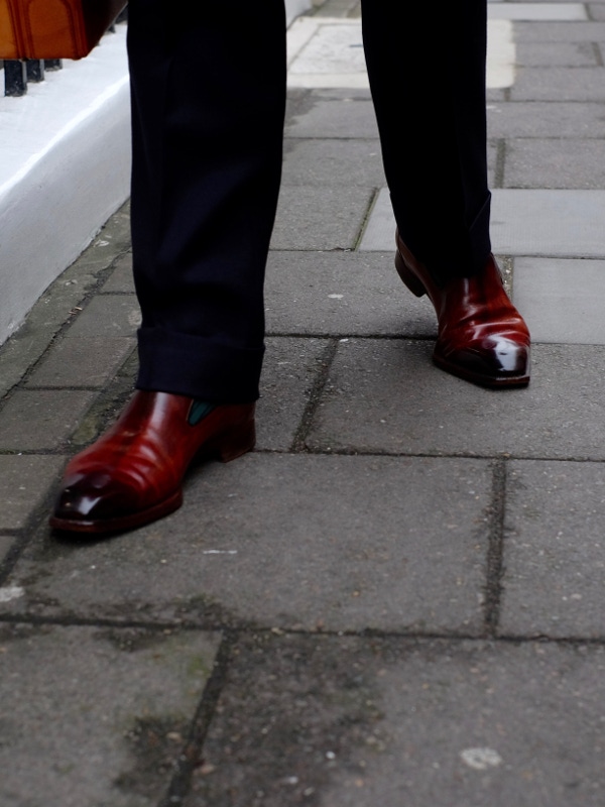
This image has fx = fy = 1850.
Question: Could a parallel gripper set to 0.093 m close around the brown leather shoe seen at (x=147, y=462)? (Y/N)
Answer: N

Question: How far is it from the concrete paving slab seen at (x=290, y=550) over to the polished shoe upper seen at (x=474, y=324)?
Answer: 0.6 m

Question: Please tell me how long the concrete paving slab seen at (x=290, y=550) is.
Answer: 0.5 m

Question: ok so the concrete paving slab seen at (x=290, y=550) and the polished shoe upper seen at (x=474, y=324), which one is further away from the camera in this shot
Answer: The polished shoe upper

